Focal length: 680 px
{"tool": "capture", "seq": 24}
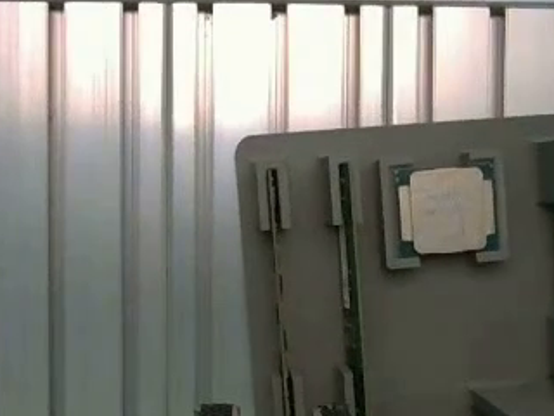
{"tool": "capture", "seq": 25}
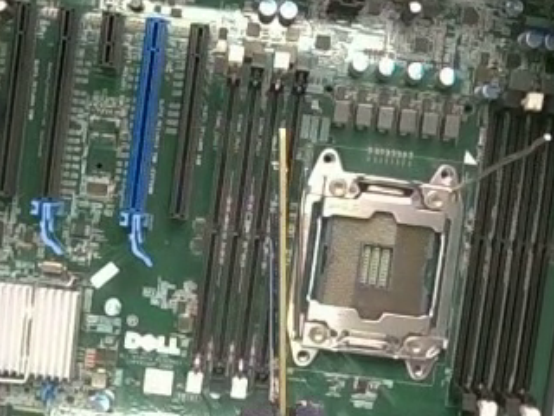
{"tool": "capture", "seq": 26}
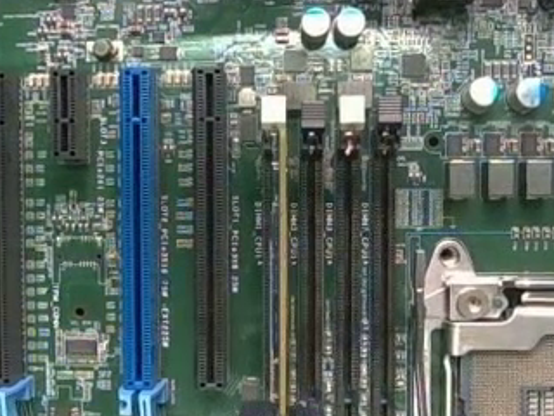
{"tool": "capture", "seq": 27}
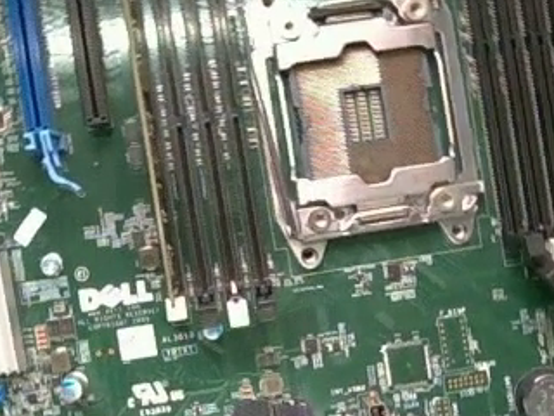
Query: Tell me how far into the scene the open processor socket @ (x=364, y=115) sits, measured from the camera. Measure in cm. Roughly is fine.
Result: It's roughly 25 cm from the lens.
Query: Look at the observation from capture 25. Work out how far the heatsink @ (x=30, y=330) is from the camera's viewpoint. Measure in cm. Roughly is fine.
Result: Somewhere near 31 cm.
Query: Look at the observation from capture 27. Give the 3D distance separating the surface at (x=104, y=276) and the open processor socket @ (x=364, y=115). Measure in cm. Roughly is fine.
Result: Roughly 11 cm in a straight line.
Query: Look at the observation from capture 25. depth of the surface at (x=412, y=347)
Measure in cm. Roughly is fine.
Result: Close to 32 cm.
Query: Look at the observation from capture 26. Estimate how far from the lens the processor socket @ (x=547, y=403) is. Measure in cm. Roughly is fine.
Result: Roughly 19 cm from the viewpoint.
